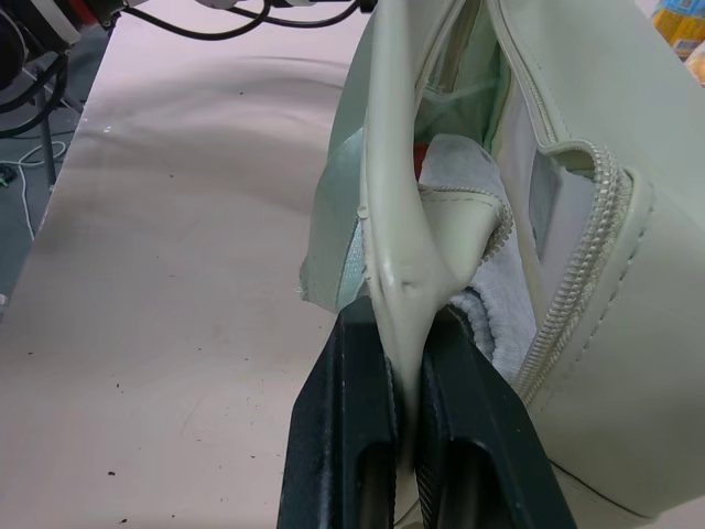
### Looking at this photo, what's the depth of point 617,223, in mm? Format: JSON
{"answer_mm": 70}

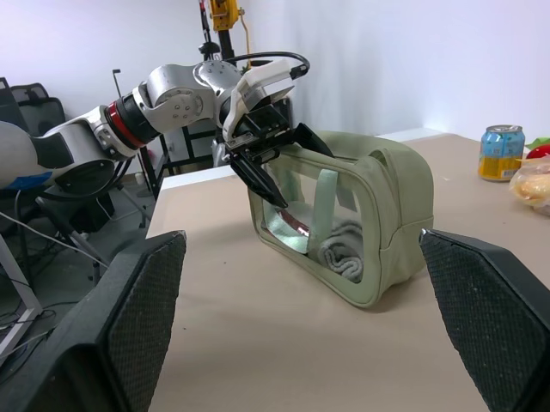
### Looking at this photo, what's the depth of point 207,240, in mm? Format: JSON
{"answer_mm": 525}

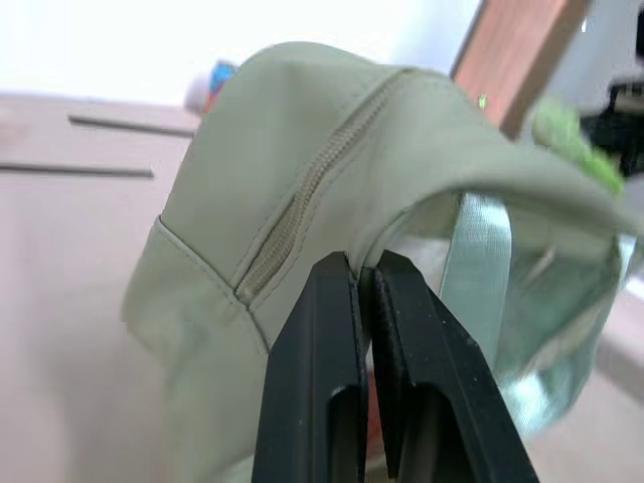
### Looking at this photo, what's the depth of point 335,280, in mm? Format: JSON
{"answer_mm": 78}

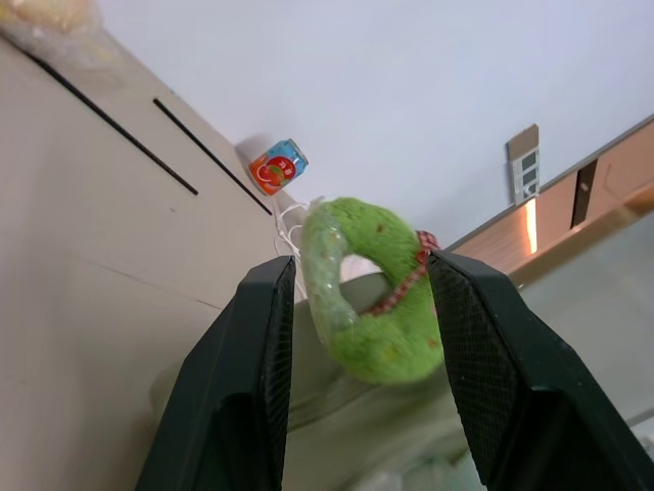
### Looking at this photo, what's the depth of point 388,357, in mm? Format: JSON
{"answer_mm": 108}

